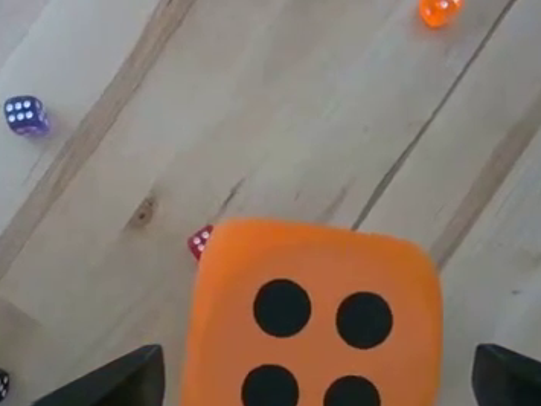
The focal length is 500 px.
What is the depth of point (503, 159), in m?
0.23
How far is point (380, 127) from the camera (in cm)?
22.8
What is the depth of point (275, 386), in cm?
14.6
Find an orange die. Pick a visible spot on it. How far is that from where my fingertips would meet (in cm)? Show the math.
Where the fingertips would meet: pixel (322, 362), depth ≈ 11.0 cm
Orange die: pixel (310, 348), depth ≈ 14.7 cm
Forward = object depth − fingertip depth = 14.7 − 11.0 = 3.7 cm
Right of the fingertips ≈ 0.0 cm
Down from the fingertips ≈ 0.3 cm
Straight-line distance = √(forward² + right² + down²) = √(3.7² + 0.0² + 0.3²) = 3.7 cm
